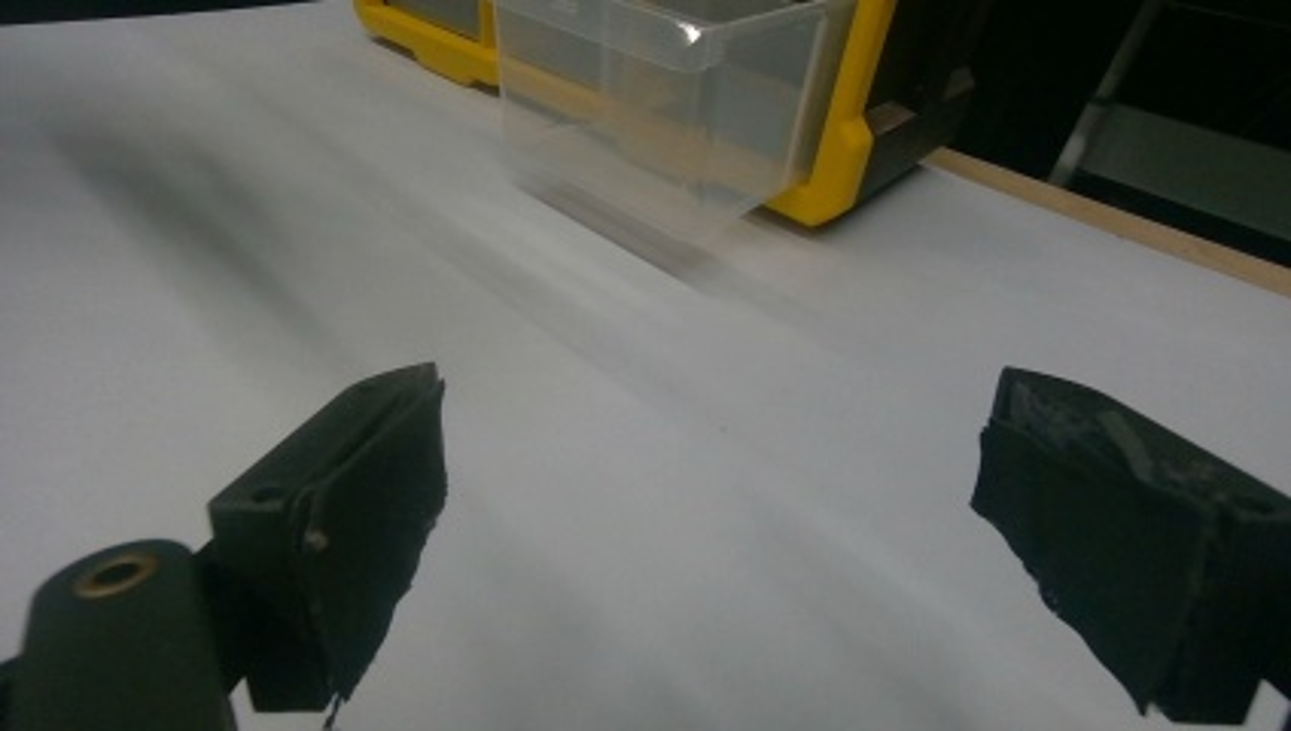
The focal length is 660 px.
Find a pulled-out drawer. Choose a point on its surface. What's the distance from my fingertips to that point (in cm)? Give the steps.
Where the fingertips would meet: at (696, 403), depth ≈ 11.2 cm
Pulled-out drawer: at (671, 105), depth ≈ 22.7 cm
Forward = object depth - fingertip depth = 22.7 - 11.2 = 11.5 cm
Right of the fingertips ≈ 0.1 cm
Down from the fingertips ≈ -9.6 cm
Straight-line distance = sqrt(forward^2 + right^2 + down^2) = sqrt(11.5^2 + 0.1^2 + (-9.6)^2) = 15.0 cm
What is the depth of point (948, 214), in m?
0.349
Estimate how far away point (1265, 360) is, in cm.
27.3
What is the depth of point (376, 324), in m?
0.238
